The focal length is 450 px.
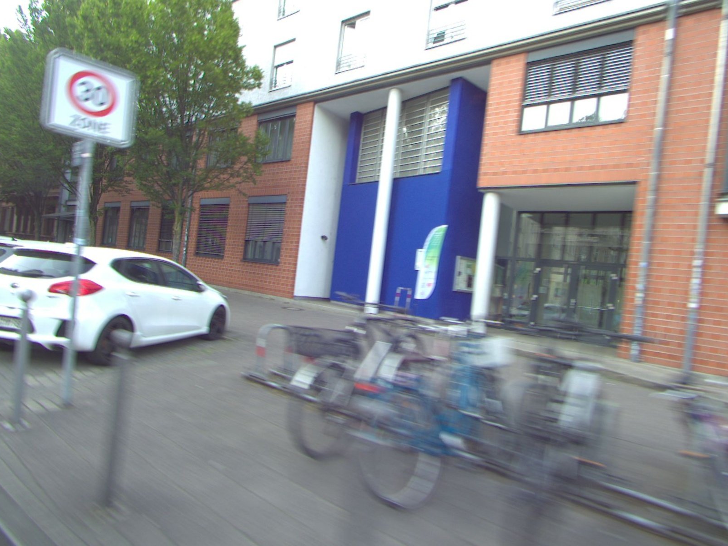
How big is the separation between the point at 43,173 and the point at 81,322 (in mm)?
17908

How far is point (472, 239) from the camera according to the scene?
13656 millimetres

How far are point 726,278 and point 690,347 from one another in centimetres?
140

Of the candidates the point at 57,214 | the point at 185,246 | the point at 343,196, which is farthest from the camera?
the point at 57,214

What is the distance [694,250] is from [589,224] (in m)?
6.56

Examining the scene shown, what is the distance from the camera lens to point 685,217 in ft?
29.5

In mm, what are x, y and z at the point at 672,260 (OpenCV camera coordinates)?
(6172, -244, 9046)

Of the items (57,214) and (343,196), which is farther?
(57,214)

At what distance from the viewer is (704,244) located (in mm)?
8642

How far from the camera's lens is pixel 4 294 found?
526cm

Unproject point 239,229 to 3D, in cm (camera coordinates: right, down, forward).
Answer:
(-509, -170, 1834)

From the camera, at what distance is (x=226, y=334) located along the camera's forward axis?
344 inches

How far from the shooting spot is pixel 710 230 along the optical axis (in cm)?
871

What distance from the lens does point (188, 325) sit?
24.2ft

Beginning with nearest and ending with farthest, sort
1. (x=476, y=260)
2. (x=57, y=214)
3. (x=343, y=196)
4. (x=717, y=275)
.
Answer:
1. (x=717, y=275)
2. (x=476, y=260)
3. (x=343, y=196)
4. (x=57, y=214)

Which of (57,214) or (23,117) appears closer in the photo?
(23,117)

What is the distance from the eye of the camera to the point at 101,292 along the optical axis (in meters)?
5.54

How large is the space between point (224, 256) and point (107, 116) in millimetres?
15299

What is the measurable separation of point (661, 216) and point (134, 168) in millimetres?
14013

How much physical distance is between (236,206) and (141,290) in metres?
12.8

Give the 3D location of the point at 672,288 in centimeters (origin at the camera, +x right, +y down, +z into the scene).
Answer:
(616, 30, 900)

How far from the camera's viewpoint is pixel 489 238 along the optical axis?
11729 mm
